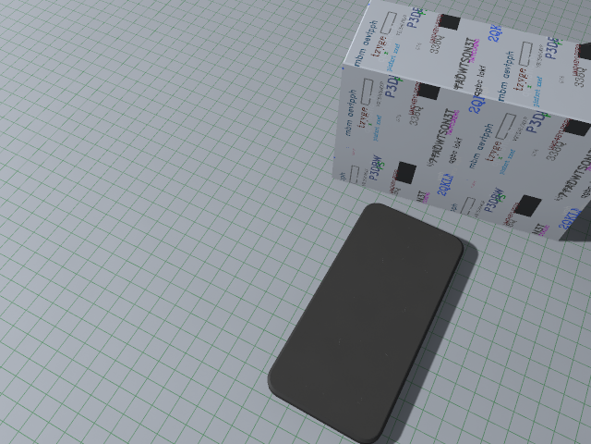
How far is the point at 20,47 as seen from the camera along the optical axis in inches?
18.72

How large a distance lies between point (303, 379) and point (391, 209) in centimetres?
13.1

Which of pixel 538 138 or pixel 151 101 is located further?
pixel 151 101

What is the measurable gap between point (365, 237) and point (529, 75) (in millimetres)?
137

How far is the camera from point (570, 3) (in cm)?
50.9

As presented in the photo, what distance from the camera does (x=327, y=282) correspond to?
0.350 m

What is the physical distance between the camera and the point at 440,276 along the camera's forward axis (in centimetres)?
35.3

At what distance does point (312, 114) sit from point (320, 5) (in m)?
0.133

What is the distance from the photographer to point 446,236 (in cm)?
36.8

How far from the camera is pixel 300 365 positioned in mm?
322

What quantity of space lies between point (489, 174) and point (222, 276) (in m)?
0.180

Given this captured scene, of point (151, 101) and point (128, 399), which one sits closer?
point (128, 399)

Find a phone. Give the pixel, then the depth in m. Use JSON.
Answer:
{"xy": [367, 323], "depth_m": 0.336}

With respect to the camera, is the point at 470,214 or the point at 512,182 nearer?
the point at 512,182

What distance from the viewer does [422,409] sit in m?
0.317

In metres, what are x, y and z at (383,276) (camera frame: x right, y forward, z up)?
(0.056, 0.353, -0.034)

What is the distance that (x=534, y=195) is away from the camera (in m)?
0.347

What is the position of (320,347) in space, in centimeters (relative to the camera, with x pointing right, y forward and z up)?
(1.5, 32.8, -7.3)
